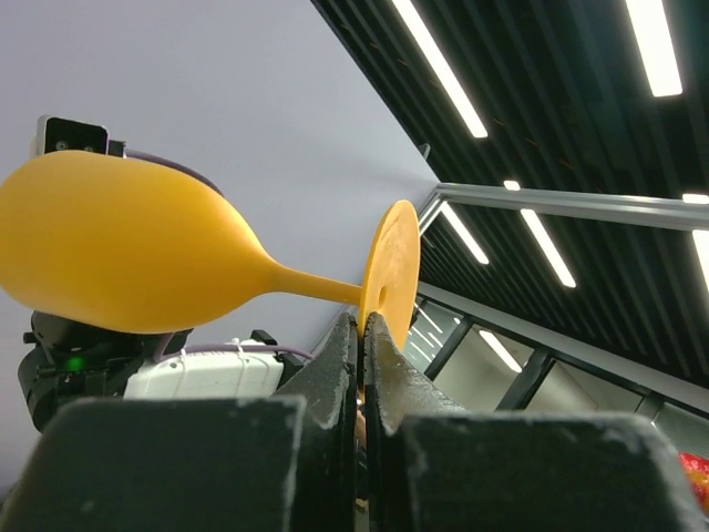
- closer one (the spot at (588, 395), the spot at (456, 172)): The spot at (456, 172).
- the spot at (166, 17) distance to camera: 65 cm.
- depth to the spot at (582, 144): 220 cm.
